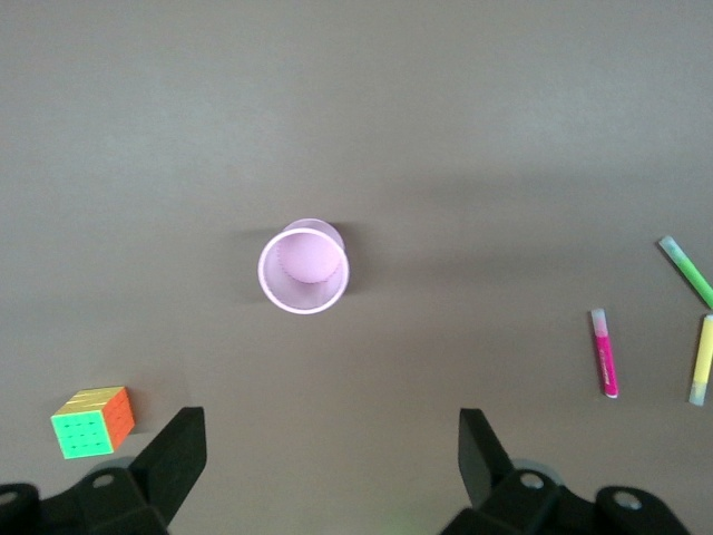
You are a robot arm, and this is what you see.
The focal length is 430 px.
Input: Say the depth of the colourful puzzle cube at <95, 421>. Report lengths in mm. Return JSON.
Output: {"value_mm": 509}
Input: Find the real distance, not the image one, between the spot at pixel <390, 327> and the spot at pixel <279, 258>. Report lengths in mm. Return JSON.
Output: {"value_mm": 167}
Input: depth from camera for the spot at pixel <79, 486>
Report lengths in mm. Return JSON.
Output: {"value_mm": 104}
